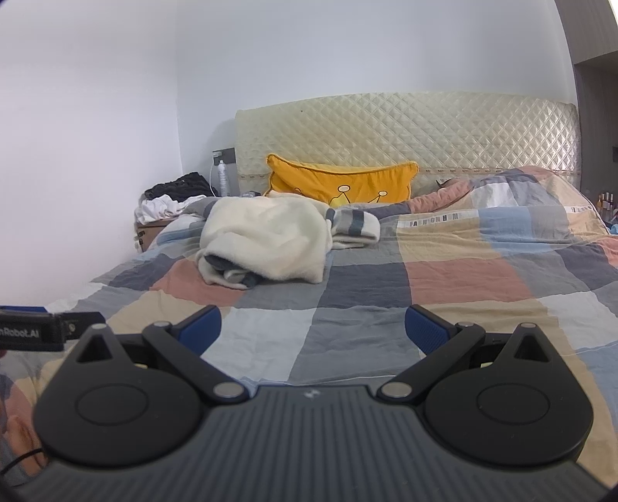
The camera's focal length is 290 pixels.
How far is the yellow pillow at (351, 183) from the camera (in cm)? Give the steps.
Physical size ~ 61.1 cm
Edges: (268, 179), (411, 186)
Apparent size = sqrt((411 - 268)**2 + (186 - 179)**2) = 143 px
Depth = focal length * physical size / apparent size = 290 * 61.1 / 143 = 123.9 cm
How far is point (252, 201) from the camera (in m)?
0.980
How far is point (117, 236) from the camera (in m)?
1.223
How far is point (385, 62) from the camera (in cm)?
118.8
